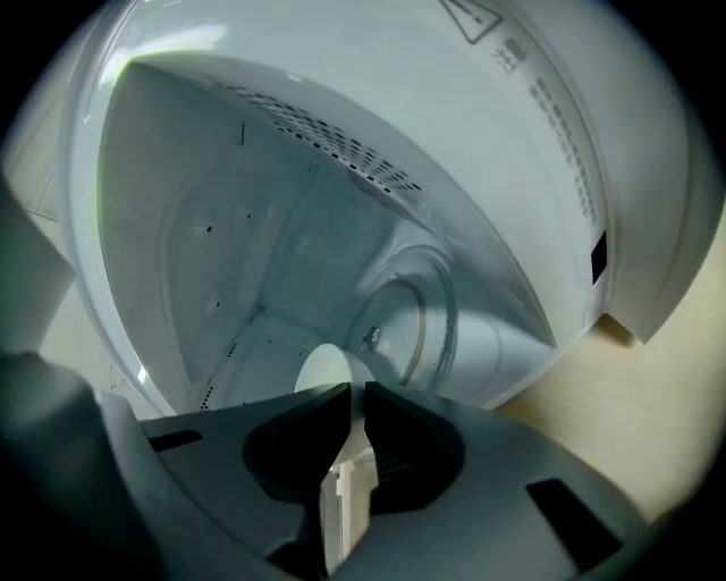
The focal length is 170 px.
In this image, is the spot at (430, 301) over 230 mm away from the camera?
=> nope
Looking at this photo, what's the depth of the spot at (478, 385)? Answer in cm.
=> Its depth is about 9.1 cm.
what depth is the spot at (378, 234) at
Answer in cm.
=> Approximately 29.1 cm.
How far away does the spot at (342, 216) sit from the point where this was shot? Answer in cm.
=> Roughly 26.5 cm from the viewpoint.
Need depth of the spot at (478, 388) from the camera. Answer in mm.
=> Depth: 90 mm.
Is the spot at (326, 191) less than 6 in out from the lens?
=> nope
